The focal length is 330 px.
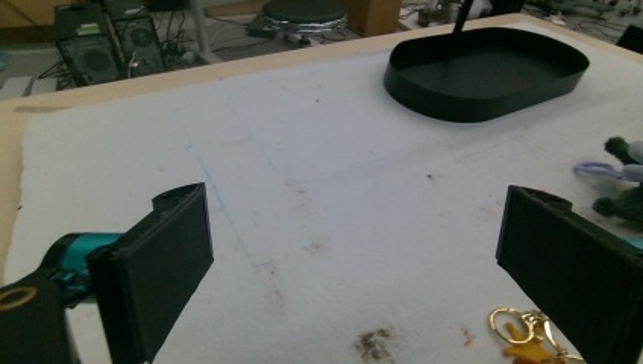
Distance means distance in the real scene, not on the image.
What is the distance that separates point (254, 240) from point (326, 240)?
0.168 ft

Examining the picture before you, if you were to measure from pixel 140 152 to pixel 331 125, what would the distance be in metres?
0.18

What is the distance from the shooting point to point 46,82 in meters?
1.51

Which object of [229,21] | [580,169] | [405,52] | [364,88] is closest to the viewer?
[580,169]

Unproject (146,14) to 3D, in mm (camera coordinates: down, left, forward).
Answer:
(-717, 749, 1395)

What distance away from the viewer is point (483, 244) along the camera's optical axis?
240mm

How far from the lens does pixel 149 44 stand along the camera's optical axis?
1.43m

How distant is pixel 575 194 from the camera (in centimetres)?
28.4

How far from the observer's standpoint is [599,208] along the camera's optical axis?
0.26 meters

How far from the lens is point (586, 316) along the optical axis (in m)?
0.07

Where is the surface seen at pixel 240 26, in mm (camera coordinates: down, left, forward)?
(-1072, 560, 2257)

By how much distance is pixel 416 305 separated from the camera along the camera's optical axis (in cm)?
20.3

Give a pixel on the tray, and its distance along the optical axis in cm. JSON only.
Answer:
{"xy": [457, 106], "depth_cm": 34.4}

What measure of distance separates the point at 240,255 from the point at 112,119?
216mm

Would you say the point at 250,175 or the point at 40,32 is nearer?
the point at 250,175

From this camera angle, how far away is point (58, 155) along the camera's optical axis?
282 millimetres

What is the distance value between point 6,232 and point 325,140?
0.25 m

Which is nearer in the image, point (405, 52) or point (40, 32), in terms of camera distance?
point (405, 52)

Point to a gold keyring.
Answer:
[522,328]
